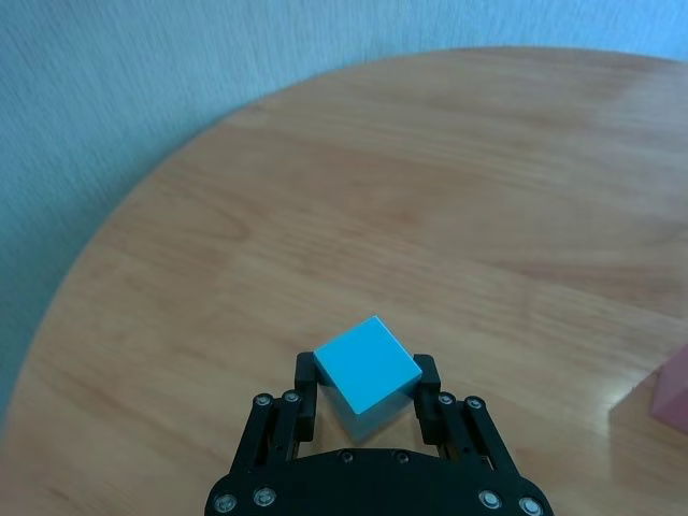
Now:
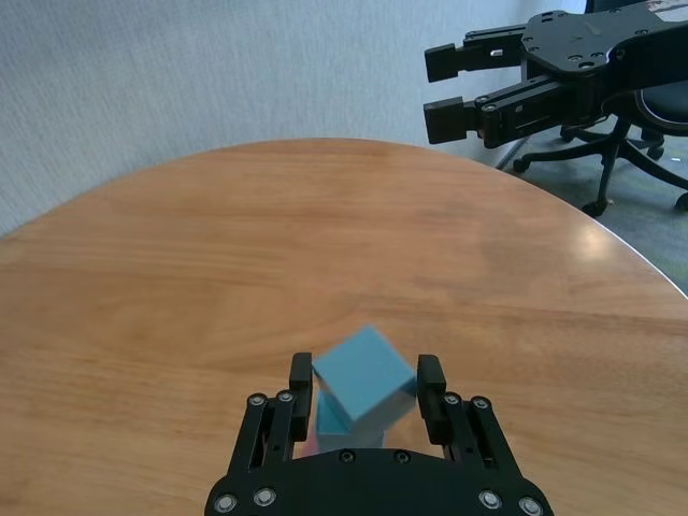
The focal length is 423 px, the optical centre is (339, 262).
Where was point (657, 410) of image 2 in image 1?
out of view
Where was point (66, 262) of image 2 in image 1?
[313, 136]
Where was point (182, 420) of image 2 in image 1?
[476, 314]
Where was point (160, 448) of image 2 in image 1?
[456, 337]
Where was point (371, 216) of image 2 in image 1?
[672, 139]
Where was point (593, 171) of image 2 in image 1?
out of view
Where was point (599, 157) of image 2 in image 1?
out of view
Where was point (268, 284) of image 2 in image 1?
[551, 192]
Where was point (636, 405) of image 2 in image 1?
out of view
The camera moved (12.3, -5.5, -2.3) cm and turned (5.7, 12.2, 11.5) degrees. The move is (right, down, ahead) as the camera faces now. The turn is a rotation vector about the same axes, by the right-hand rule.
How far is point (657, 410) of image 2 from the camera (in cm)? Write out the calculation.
Match in image 1: out of view, so can't triangulate
Estimated depth: about 23.8 cm
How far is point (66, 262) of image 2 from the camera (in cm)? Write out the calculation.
Match in image 1: (313, 136)
Lens distortion: small
Corrected for the turn = (313, 136) rotated by (-5.7, -12.2, -11.5) degrees = (201, 193)
Parallax in x = 201 - 66 = 135 px
Pixels from centre = 201 - 339 = -138 px
Depth = (focal length * move right - pixels from centre * move ahead) / parallax = (423 * 12.3 - (-138) * (-2.3)) / 135 = (5202.9 - 317.4) / 135 = 4885.5 / 135 = 36.2 cm
